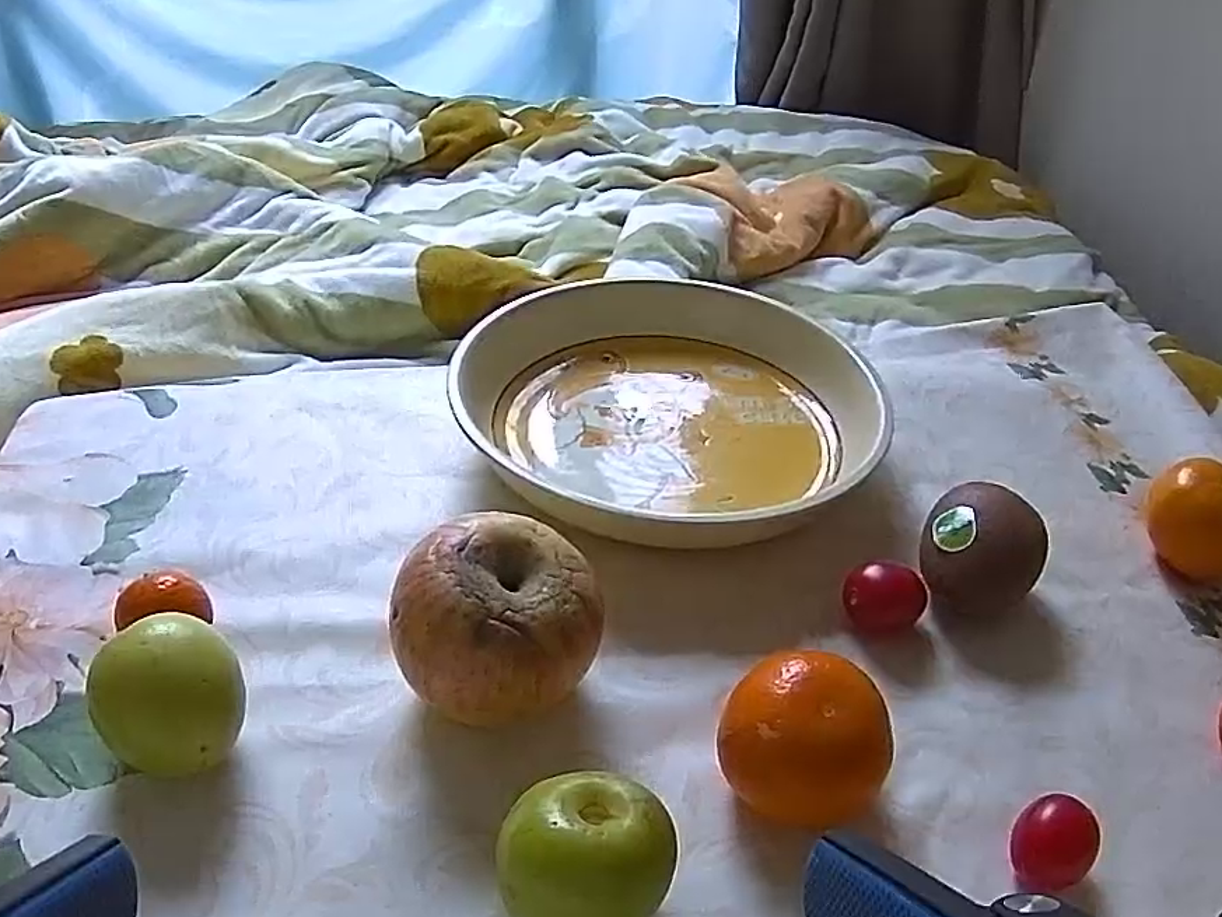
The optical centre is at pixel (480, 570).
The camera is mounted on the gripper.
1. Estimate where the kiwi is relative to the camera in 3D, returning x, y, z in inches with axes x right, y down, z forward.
7.6, -0.9, 14.2
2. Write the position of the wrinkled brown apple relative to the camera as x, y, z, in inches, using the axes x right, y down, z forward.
0.3, 0.1, 12.4
